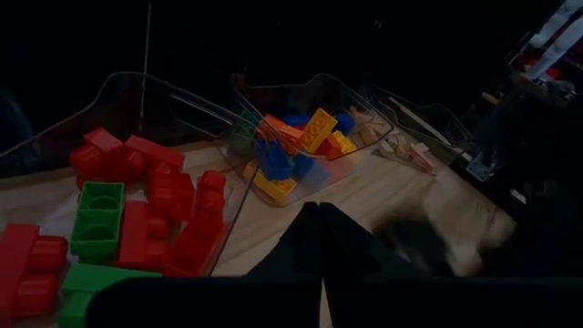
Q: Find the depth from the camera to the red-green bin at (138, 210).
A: 11.0 in
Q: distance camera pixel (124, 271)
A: 8.9 in
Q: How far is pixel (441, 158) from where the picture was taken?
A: 30.6 in
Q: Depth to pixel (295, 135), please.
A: 16.6 in
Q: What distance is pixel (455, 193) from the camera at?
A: 26.3 in
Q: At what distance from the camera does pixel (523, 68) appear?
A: 97.9 in
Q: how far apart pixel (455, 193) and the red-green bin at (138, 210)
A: 25.4 in
